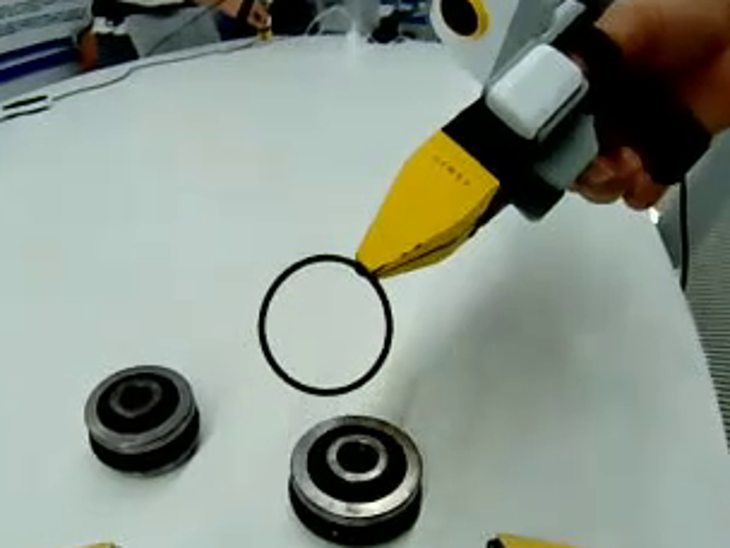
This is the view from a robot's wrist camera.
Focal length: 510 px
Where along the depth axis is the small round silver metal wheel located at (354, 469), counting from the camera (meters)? about 0.151 m
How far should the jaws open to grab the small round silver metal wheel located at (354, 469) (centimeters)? about 4.0 cm
